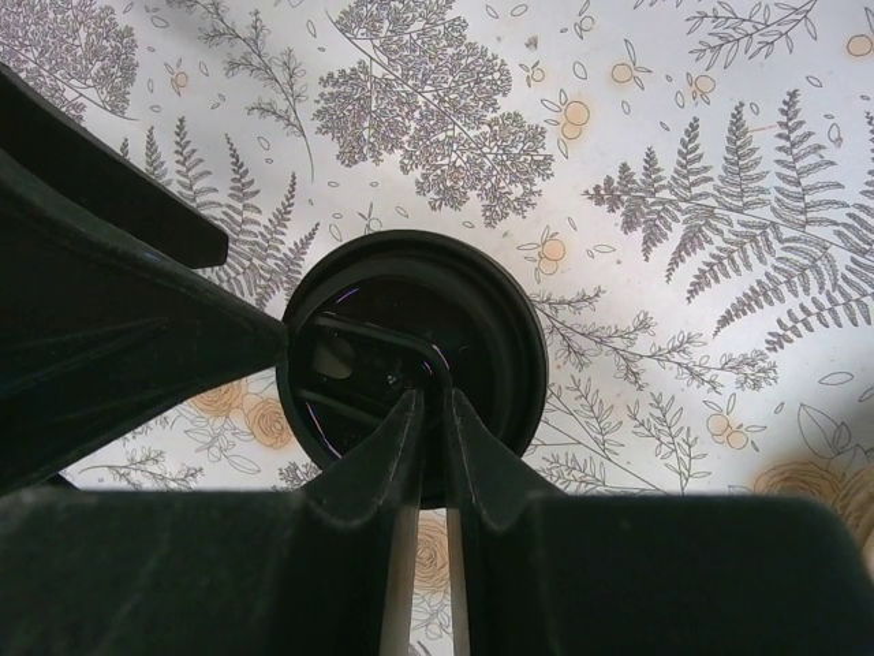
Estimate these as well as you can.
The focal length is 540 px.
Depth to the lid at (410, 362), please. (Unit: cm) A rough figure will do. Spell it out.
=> Sixteen centimetres
